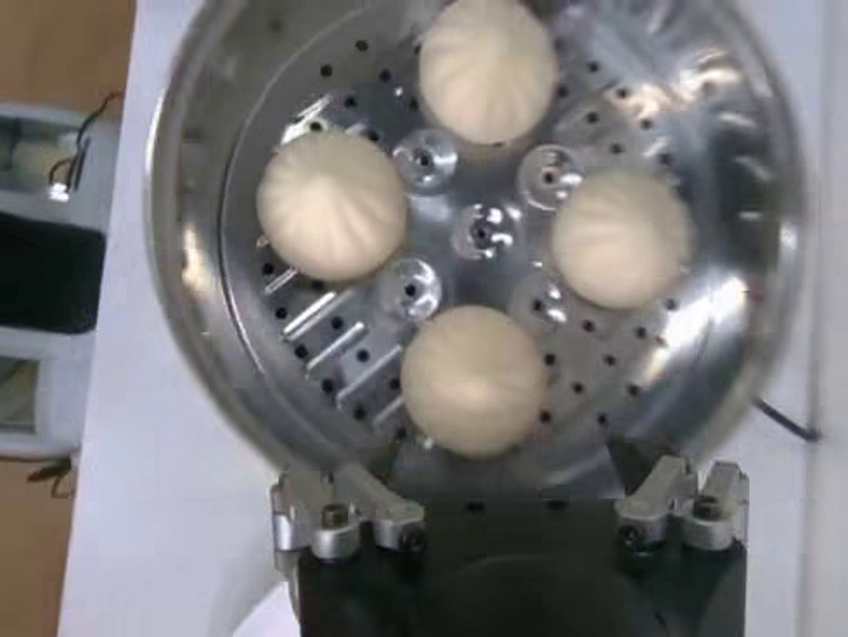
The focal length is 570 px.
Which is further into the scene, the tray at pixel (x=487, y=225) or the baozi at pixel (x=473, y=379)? The tray.
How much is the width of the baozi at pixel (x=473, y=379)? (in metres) 0.067 m.
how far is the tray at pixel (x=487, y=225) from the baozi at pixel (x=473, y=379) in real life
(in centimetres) 9.9 cm.
